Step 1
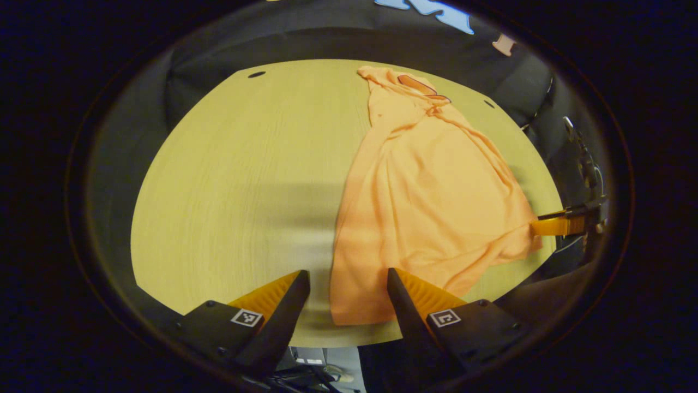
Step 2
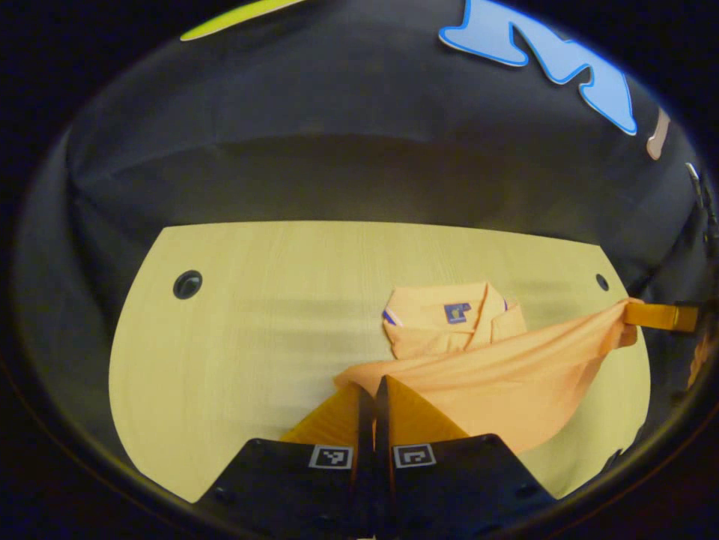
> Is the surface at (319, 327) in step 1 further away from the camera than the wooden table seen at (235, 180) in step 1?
No
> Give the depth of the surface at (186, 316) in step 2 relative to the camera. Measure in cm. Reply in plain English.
The camera sees the surface at (186, 316) in step 2 at a depth of 36.3 cm.
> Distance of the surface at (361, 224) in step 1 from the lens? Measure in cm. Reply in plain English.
The range from the camera to the surface at (361, 224) in step 1 is 16.4 cm.
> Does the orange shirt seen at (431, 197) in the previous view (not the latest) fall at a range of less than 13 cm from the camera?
No
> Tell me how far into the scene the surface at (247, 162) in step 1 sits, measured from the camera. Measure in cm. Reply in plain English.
The camera's distance to the surface at (247, 162) in step 1 comes out to 17.3 cm.
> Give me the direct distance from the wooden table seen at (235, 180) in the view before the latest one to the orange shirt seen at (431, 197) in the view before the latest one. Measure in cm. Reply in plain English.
The Euclidean distance from the wooden table seen at (235, 180) in the view before the latest one to the orange shirt seen at (431, 197) in the view before the latest one measures 22.5 cm.
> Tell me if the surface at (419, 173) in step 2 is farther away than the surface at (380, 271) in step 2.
No
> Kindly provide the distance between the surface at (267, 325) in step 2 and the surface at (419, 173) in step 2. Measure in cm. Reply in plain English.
The distance of the surface at (267, 325) in step 2 from the surface at (419, 173) in step 2 is about 38.1 cm.
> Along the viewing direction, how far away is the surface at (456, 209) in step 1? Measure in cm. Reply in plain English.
The depth at the surface at (456, 209) in step 1 is 18.8 cm.
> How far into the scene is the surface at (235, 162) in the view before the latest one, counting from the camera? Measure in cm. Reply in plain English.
The surface at (235, 162) in the view before the latest one has a depth from the camera of 17.2 cm.
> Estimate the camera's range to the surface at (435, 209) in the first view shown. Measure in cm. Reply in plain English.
The surface at (435, 209) in the first view shown sits 18.2 cm from the camera.
